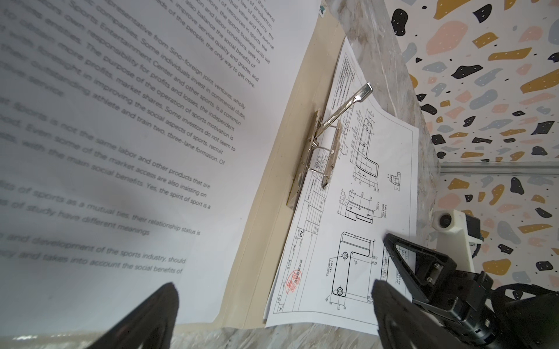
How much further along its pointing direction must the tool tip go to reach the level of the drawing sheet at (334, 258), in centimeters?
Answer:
11.5 centimeters.
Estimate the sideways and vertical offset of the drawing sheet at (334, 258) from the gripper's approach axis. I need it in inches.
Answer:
Right by 3.0 inches, then down by 4.0 inches.
